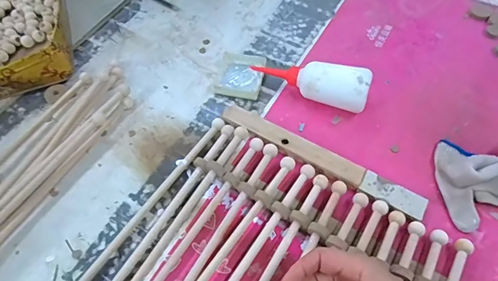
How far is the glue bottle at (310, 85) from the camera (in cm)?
53.2
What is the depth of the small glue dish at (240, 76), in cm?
57.3
